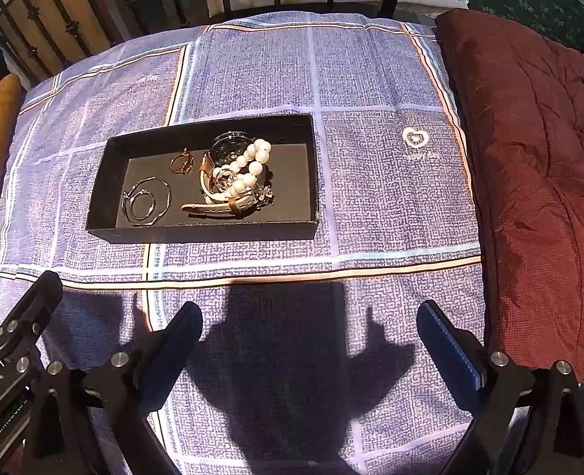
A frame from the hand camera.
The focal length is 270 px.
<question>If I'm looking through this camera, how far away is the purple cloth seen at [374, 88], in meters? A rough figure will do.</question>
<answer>0.25 m.</answer>
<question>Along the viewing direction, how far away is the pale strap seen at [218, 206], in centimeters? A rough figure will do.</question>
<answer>19 cm.</answer>
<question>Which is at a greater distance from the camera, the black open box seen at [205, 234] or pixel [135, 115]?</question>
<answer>Pixel [135, 115].</answer>
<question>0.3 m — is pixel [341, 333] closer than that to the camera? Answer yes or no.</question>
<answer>Yes.</answer>
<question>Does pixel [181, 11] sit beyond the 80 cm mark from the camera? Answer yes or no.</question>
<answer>No.</answer>
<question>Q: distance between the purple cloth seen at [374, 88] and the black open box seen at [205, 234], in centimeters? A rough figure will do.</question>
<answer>23 cm.</answer>
